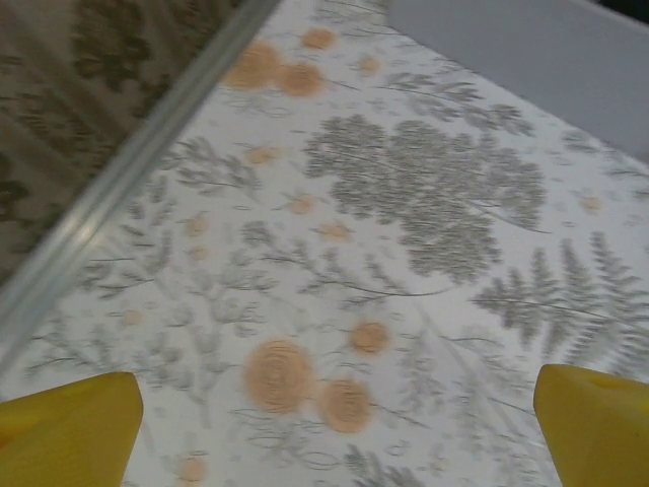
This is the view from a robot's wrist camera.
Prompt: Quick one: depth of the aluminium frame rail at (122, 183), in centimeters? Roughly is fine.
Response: 28 cm

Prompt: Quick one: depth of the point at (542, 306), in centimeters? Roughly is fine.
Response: 23 cm

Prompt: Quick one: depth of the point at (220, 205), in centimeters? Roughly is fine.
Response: 26 cm

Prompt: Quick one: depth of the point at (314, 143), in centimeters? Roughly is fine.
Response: 27 cm

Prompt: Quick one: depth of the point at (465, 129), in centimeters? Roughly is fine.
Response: 27 cm

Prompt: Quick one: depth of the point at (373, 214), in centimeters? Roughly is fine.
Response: 25 cm

